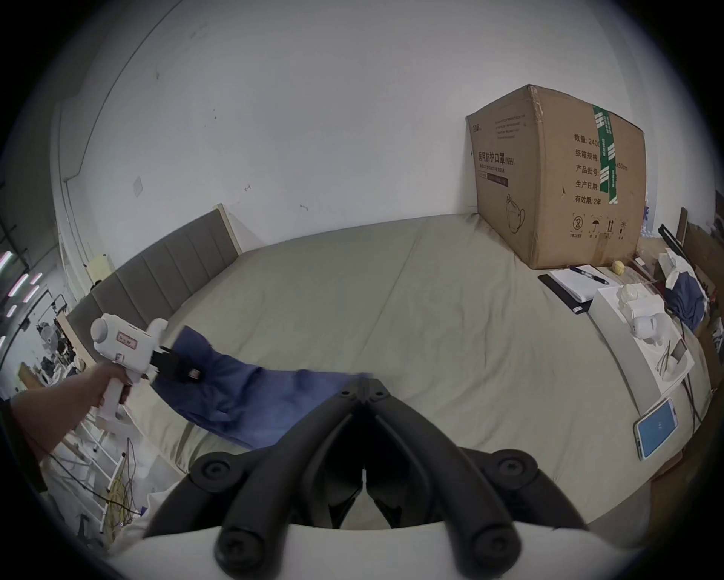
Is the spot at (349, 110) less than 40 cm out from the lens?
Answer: No.
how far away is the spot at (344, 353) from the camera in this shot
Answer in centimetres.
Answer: Around 40.1 cm.
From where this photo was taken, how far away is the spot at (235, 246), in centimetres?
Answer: Around 129.3 cm.
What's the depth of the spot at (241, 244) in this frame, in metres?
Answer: Around 1.338 m.
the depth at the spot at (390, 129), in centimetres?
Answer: Around 82.6 cm.
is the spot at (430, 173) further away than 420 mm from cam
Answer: Yes.
